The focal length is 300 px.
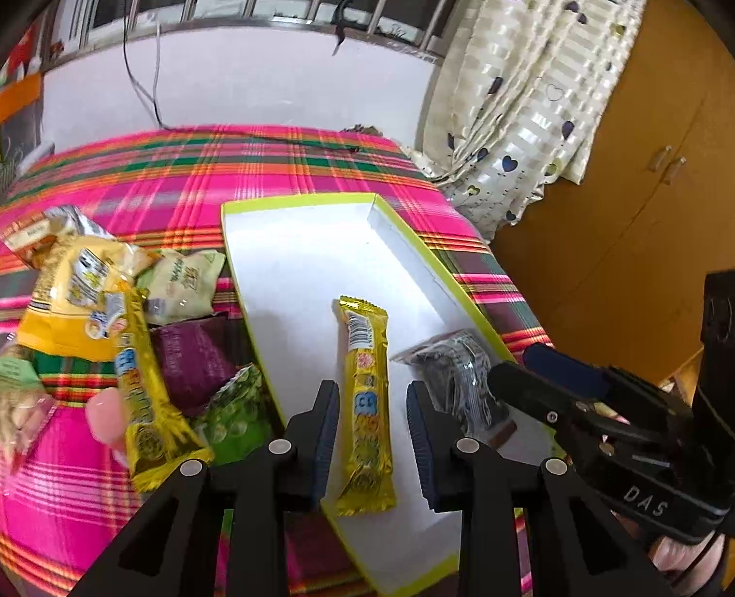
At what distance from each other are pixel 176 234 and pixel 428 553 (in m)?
0.306

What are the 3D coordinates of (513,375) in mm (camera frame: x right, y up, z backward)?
(67, -34, -121)

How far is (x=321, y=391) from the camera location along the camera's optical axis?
0.355 feet

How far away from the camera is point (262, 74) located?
0.487 metres

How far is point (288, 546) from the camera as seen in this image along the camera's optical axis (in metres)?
0.108

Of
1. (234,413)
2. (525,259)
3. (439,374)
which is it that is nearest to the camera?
(234,413)

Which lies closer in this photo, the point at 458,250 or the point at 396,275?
the point at 396,275

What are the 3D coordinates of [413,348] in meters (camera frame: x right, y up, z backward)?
(0.033, -0.036, -0.207)

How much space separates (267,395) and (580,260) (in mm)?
950

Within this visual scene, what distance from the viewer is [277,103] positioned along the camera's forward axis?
1.814ft

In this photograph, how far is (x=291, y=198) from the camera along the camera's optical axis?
0.243m

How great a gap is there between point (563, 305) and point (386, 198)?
2.535 ft

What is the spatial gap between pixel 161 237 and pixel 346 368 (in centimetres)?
20.3

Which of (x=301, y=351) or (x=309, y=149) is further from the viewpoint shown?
(x=309, y=149)

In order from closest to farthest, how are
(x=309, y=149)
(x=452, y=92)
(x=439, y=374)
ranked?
(x=439, y=374) < (x=309, y=149) < (x=452, y=92)

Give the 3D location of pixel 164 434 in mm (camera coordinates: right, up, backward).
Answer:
(-80, -52, -87)

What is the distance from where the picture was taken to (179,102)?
1.496ft

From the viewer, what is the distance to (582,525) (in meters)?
0.042

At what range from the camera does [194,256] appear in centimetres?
19.0

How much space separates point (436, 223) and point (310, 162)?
0.627 ft

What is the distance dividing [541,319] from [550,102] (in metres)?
0.699

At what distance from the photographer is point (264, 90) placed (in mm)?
519
